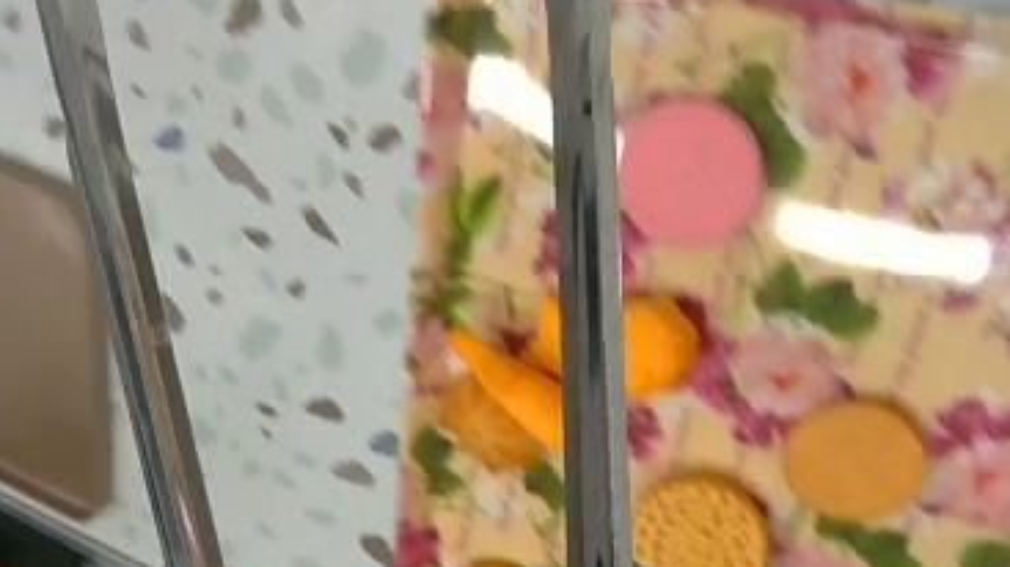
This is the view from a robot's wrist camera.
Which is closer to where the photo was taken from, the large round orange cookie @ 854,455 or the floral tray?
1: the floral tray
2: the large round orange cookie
1
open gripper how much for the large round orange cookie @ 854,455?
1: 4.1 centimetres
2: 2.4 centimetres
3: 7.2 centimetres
1
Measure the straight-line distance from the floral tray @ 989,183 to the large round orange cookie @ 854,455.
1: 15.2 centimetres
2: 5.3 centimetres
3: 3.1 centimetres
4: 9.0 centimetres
4
